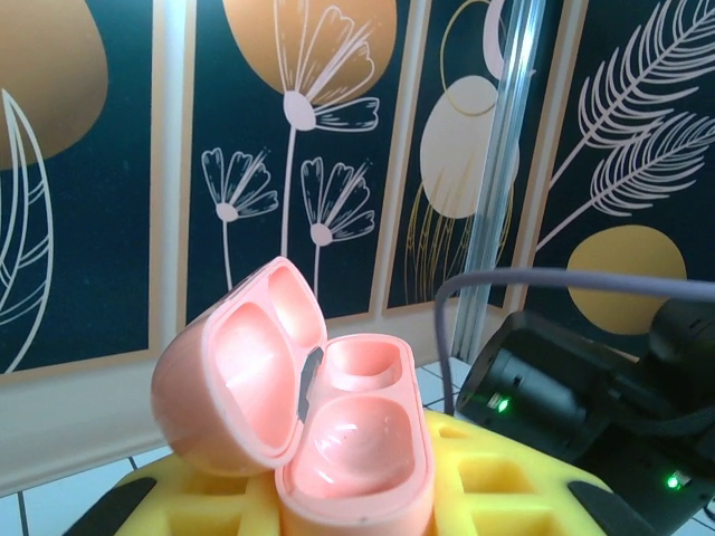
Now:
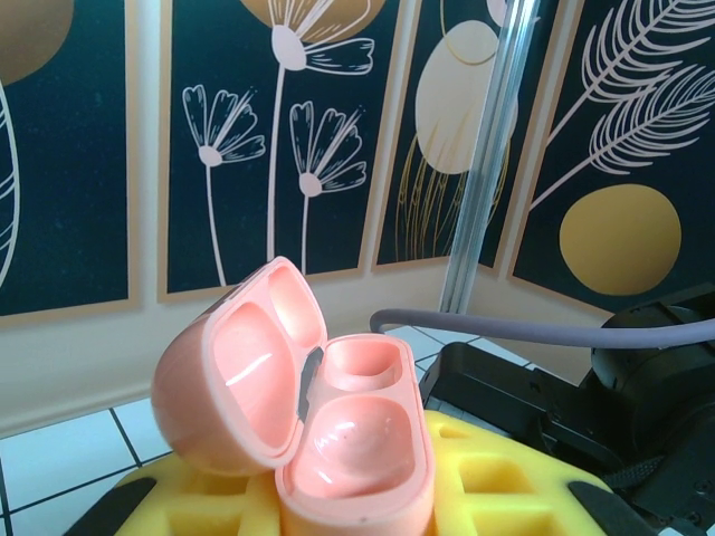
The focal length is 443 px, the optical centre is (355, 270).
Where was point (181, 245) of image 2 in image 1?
[199, 296]
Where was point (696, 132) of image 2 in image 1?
[693, 175]
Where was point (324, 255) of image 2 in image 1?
[335, 301]
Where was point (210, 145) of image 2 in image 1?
[227, 202]
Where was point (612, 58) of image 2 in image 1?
[607, 107]
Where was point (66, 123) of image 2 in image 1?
[96, 189]
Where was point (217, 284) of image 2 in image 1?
hidden
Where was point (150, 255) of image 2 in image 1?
[170, 306]
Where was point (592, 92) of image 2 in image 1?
[590, 138]
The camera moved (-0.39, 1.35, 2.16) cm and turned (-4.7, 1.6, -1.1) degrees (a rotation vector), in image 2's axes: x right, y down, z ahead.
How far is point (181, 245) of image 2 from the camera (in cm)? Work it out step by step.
In image 1: (199, 296)
Lens distortion: small
Corrected for the turn = (199, 296) rotated by (4.7, -1.6, 1.1) degrees = (185, 257)
Parallax in y = 257 - 245 = 12 px
Pixels from centre = 257 - 270 = -13 px
Depth = (focal length * move down - pixels from centre * move ahead) / parallax = (443 * 1.35 - (-13) * 2.16) / 12 = (598.05 - (-28.08)) / 12 = 626.13 / 12 = 52.2 cm
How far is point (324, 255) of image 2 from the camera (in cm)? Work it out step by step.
In image 1: (335, 301)
Lens distortion: small
Corrected for the turn = (335, 301) rotated by (4.7, -1.6, 1.1) degrees = (322, 264)
Parallax in y = 264 - 255 = 9 px, too small to triangulate
Estimated depth ~ 67.3 cm
